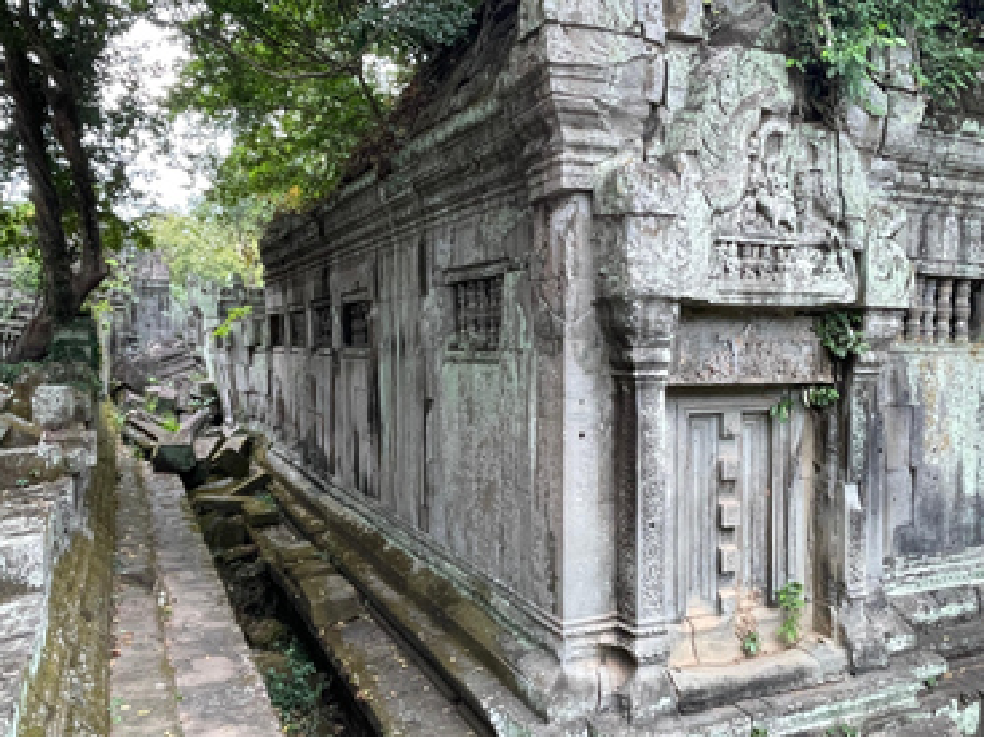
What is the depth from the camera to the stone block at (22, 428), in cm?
452.5
